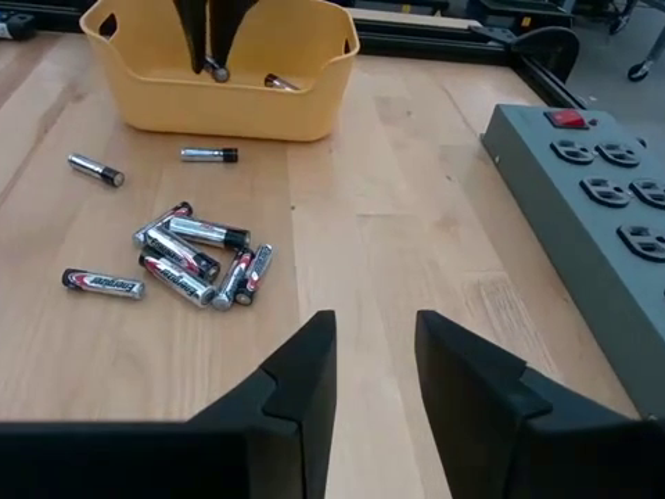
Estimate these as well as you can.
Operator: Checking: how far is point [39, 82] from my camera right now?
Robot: Estimated at 40.1 centimetres.
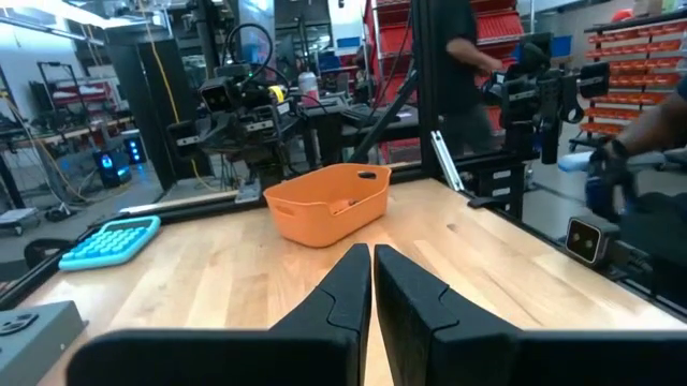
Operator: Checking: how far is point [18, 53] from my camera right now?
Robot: Estimated at 362.7 centimetres.
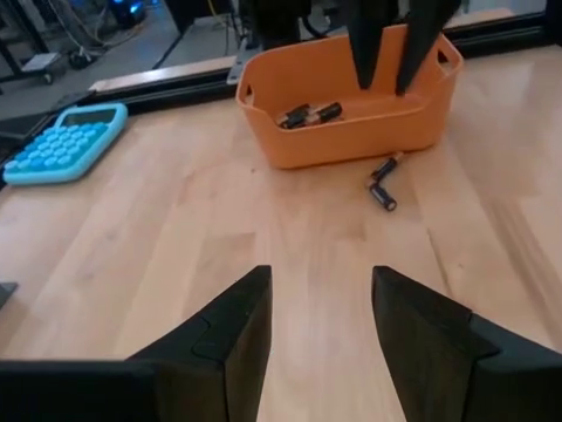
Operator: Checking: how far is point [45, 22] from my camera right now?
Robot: Estimated at 439.9 centimetres.
